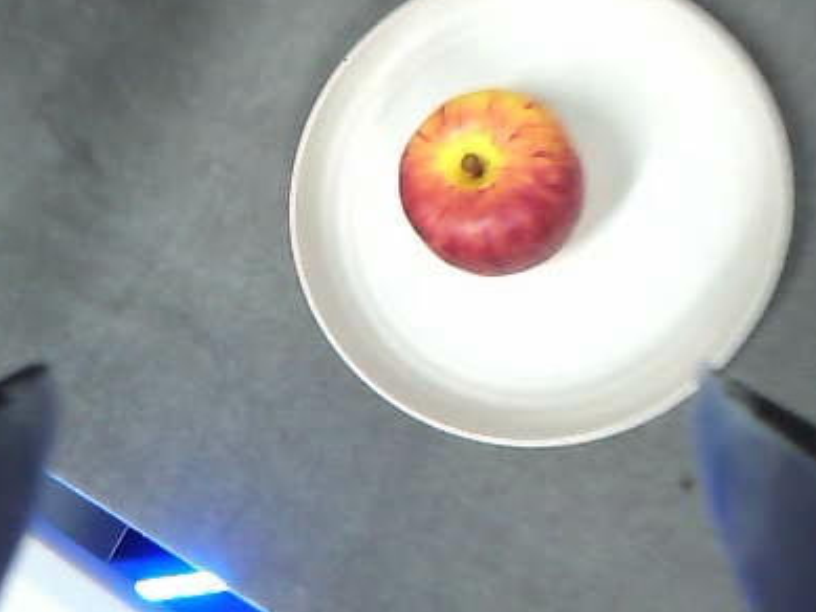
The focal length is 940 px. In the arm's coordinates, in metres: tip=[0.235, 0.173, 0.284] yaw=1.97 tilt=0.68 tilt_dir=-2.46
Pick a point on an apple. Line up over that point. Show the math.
Apple: pixel (491, 172)
Where the gripper would land: (529, 444)
Gap right in the image ≈ -0.008 m
Gap up in the image ≈ 0.098 m
Image right, in the arm's axes = (cos(yaw), sin(yaw)) = (cos(1.97), sin(1.97)) = (-0.389, 0.921)
Image up, in the arm's axes = (-sin(yaw), cos(yaw)) = (-0.921, -0.389)
Move = gap right × image right + gap up × image up = -0.008 × (-0.389, 0.921) + 0.098 × (-0.921, -0.389) = (-0.087, -0.045) m
Target = tip + move = (0.235, 0.173) + (-0.087, -0.045) = (0.148, 0.128) m
Distance to move = √((-0.087)² + (-0.045)²) = 0.098 m
Lined up to begin with (within 0.02 m)? 0.098 ≥ 0.02, so no
